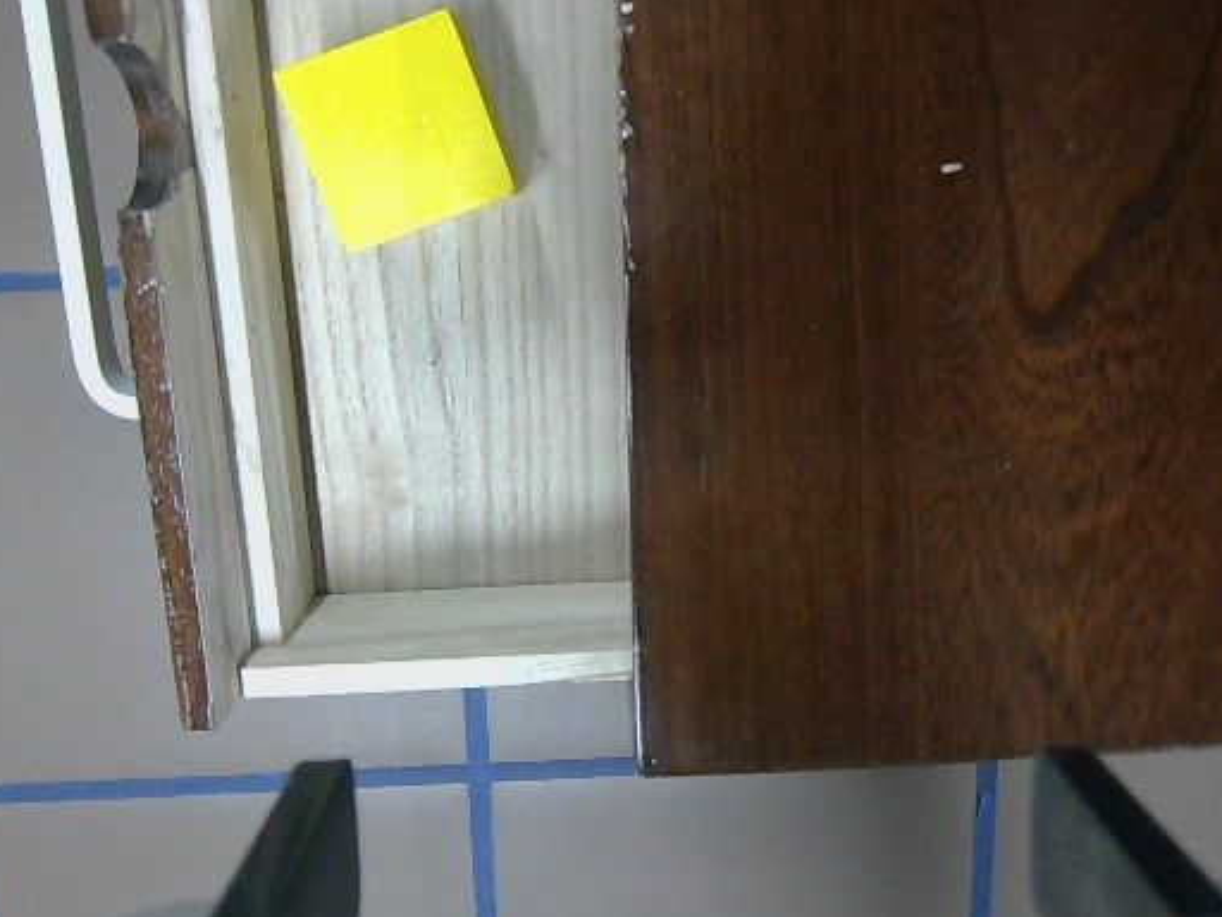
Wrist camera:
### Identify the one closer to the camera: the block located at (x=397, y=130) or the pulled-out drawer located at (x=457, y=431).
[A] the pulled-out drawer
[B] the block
[B] the block

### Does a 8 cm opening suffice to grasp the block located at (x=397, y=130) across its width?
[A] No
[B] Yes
[B] Yes

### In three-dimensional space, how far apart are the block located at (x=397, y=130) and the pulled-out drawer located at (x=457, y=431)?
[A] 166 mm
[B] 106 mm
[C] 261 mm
[B] 106 mm

